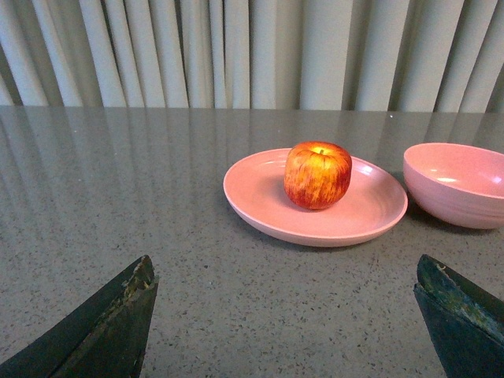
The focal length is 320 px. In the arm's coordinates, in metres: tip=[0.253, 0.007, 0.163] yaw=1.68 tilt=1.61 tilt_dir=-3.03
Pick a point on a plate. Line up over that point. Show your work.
Plate: pixel (362, 216)
Where the gripper would land: below the image
Error right in the image ≈ 0.110 m
Error up in the image ≈ 0.197 m
Image right, in the arm's axes = (cos(yaw), sin(yaw)) = (cos(1.68), sin(1.68)) = (-0.109, 0.994)
Image up, in the arm's axes = (-sin(yaw), cos(yaw)) = (-0.994, -0.109)
Move = error right * image right + error up * image up = 0.110 * (-0.109, 0.994) + 0.197 * (-0.994, -0.109) = (-0.208, 0.088) m
Goal = tip + move = (0.253, 0.007) + (-0.208, 0.088) = (0.045, 0.095) m
Length of the move = sqrt((-0.208)^2 + 0.088^2) = 0.226 m
Lined up already (within 0.02 m)? 0.226 >= 0.02, so no
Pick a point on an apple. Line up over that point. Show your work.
Apple: pixel (317, 176)
Where the gripper would land: below the image
Error right in the image ≈ 0.056 m
Error up in the image ≈ 0.191 m
Image right, in the arm's axes = (cos(yaw), sin(yaw)) = (cos(1.68), sin(1.68)) = (-0.109, 0.994)
Image up, in the arm's axes = (-sin(yaw), cos(yaw)) = (-0.994, -0.109)
Move = error right * image right + error up * image up = 0.056 * (-0.109, 0.994) + 0.191 * (-0.994, -0.109) = (-0.196, 0.035) m
Goal = tip + move = (0.253, 0.007) + (-0.196, 0.035) = (0.057, 0.042) m
Length of the move = sqrt((-0.196)^2 + 0.035^2) = 0.199 m
Lined up already (within 0.02 m)? 0.199 >= 0.02, so no
